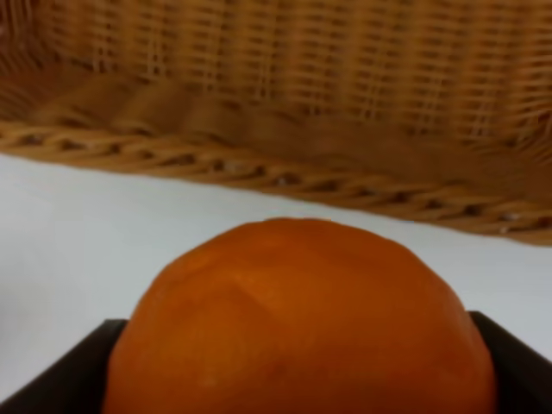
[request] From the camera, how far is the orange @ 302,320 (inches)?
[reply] Around 3.2 in.
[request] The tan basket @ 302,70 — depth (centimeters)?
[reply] Close to 22.7 cm.
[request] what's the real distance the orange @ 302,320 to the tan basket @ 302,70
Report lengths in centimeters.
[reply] Straight line: 16.6 cm.
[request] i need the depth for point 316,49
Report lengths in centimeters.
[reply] It's about 22.5 cm away.
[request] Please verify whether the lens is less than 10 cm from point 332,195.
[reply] nope
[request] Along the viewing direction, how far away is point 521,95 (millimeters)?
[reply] Roughly 231 mm from the viewpoint.
